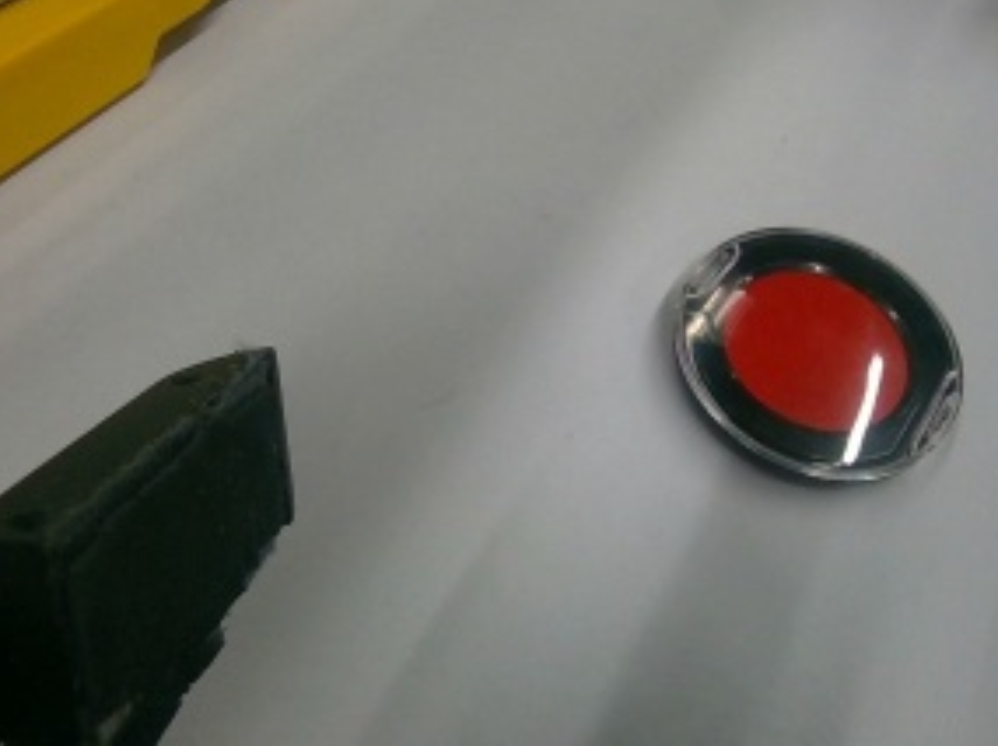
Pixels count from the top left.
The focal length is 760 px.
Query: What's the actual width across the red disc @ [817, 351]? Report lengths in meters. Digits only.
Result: 0.041
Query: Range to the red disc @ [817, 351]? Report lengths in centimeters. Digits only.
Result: 16.6
